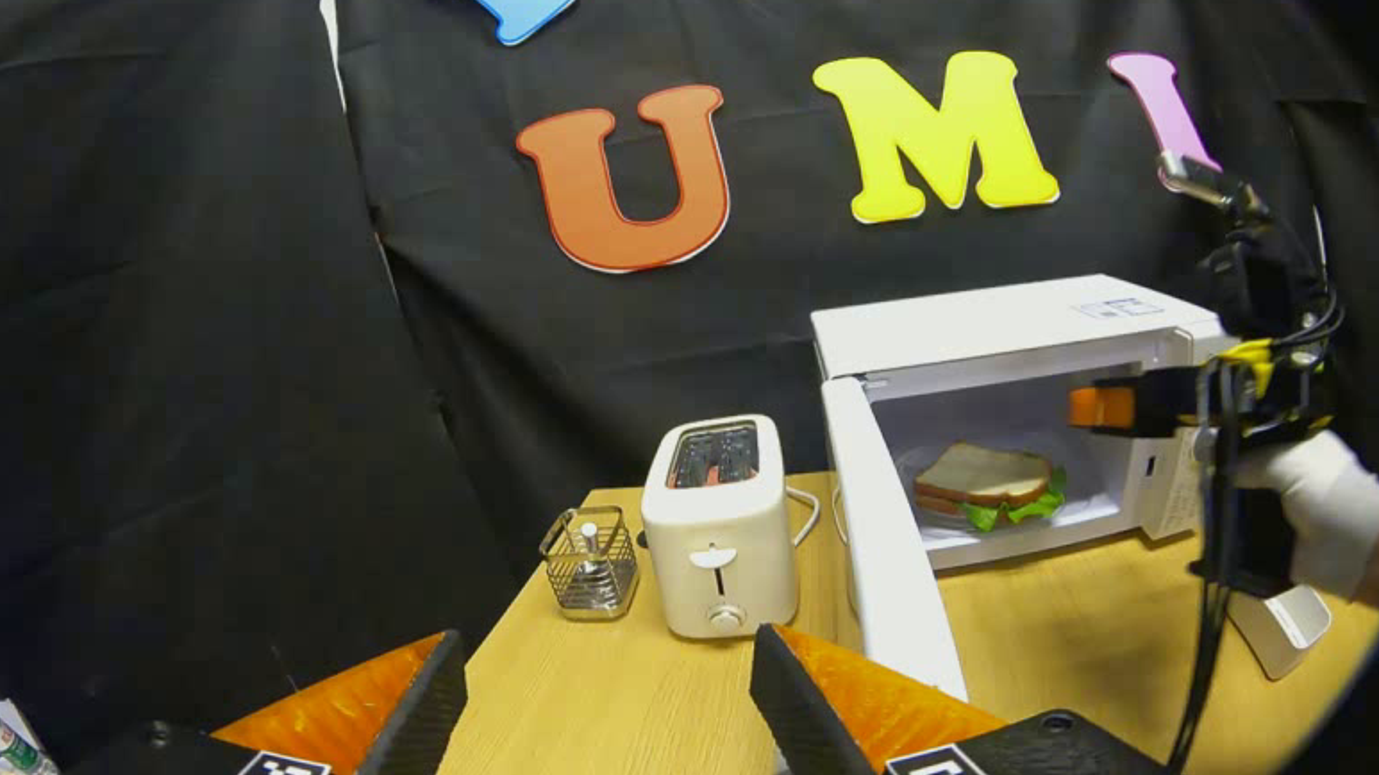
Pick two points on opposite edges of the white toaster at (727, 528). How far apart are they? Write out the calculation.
True size ≈ 11.3 cm
Edge pixels: (645, 542), (790, 518)
Apparent size = √((790 - 645)² + (542 - 518)²) = 147 px
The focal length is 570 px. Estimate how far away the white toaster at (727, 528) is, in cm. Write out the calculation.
Distance = focal length · true size / apparent size = 570 · 11.3 / 147 = 43.8 cm
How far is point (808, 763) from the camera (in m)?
0.09
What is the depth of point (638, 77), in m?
0.69
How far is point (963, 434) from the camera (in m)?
0.57
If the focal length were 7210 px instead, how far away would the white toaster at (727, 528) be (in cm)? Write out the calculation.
Distance = focal length · true size / apparent size = 7210 · 11.3 / 147 = 554.2 cm
